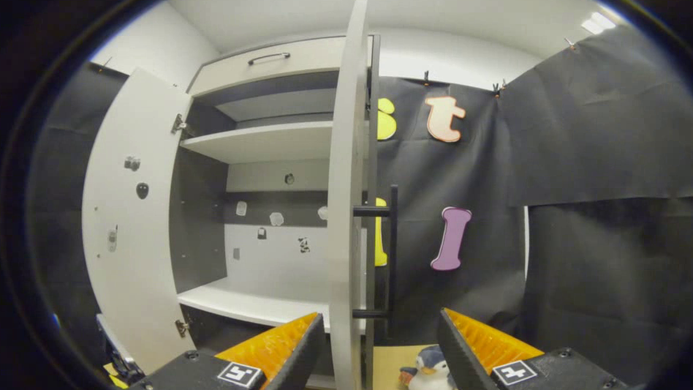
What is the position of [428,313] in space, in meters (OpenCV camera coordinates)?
(0.352, 0.588, 0.863)

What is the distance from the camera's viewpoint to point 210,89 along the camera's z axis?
50.1 cm

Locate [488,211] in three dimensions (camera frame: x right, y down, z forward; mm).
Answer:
(603, 65, 869)

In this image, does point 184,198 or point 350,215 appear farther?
point 184,198

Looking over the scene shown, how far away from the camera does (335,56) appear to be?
47.0 centimetres

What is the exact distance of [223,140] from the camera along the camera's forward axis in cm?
48.6

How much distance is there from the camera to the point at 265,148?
1.841ft

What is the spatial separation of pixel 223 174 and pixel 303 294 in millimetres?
492

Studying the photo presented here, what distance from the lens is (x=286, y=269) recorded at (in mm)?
680

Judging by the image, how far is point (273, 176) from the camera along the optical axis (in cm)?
71.9

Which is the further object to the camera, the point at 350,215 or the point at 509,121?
the point at 509,121

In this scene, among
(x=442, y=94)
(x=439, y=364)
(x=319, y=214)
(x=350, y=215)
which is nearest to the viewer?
(x=350, y=215)

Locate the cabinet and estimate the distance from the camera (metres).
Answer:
(258, 232), 0.696 metres

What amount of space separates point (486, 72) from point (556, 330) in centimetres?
160.6

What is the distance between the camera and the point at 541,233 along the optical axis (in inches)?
24.84

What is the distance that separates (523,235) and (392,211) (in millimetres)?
990

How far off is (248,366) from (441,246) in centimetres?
93.1

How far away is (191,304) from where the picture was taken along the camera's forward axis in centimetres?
43.9
